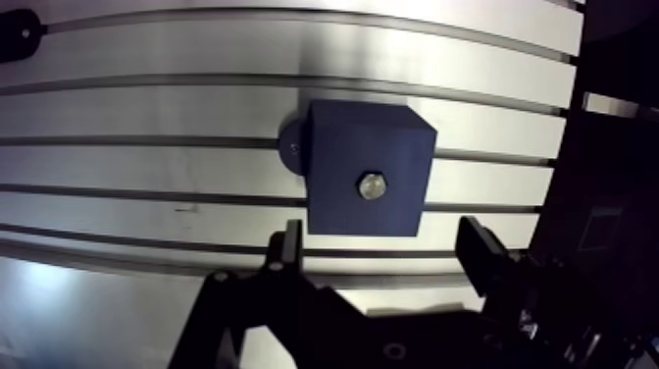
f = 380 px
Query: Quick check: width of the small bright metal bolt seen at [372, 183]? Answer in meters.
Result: 0.017 meters.
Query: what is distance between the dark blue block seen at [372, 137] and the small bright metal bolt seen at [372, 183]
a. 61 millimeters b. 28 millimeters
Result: b
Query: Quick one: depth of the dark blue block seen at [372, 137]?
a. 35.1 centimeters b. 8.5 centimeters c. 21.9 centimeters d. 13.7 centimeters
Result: c
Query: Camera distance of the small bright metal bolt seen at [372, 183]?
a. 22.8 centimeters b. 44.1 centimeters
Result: a
